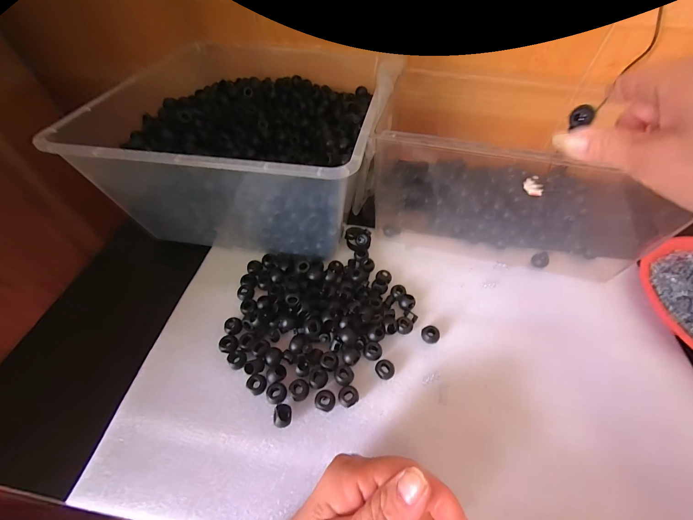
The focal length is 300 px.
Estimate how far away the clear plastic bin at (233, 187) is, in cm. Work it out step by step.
Endpoints: (36, 134), (365, 157)
Physical size ~ 42.4 cm
Size in the image = sqrt((365 - 36)**2 + (157 - 134)**2) = 330 px
Distance from the camera = focal length * physical size / size in the image = 300 * 42.4 / 330 = 38.5 cm
